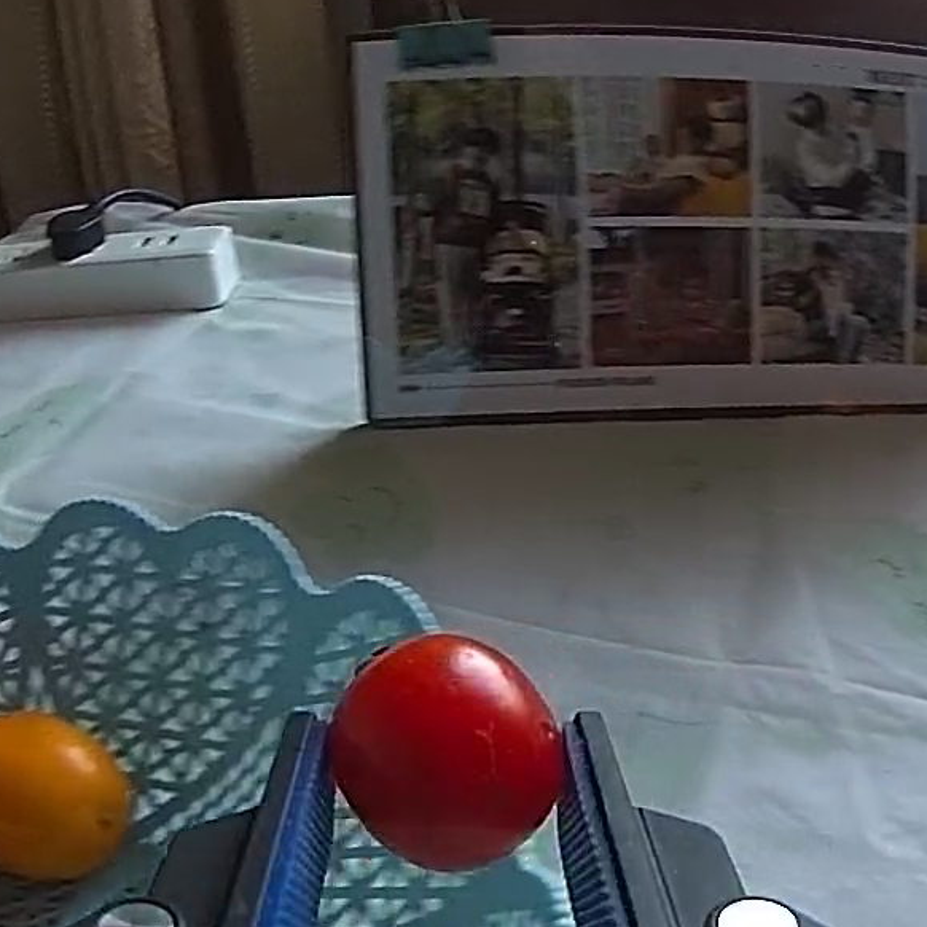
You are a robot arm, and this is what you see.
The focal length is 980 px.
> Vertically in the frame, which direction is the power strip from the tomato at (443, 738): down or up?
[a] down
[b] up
b
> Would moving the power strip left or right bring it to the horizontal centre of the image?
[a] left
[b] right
b
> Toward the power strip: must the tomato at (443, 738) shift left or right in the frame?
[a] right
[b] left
b
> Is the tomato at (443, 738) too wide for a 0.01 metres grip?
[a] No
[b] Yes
b
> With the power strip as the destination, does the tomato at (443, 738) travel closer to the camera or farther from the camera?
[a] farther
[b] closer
a
